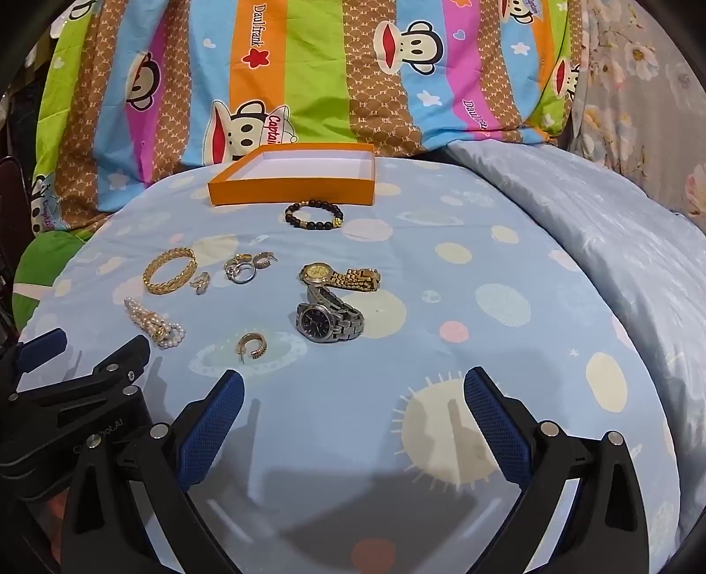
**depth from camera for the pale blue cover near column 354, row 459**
~11.5 cm

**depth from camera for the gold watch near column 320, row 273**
~20.3 cm

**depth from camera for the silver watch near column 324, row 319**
~15.9 cm

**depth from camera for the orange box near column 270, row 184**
~28.7 cm

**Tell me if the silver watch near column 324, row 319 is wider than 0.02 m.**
Yes

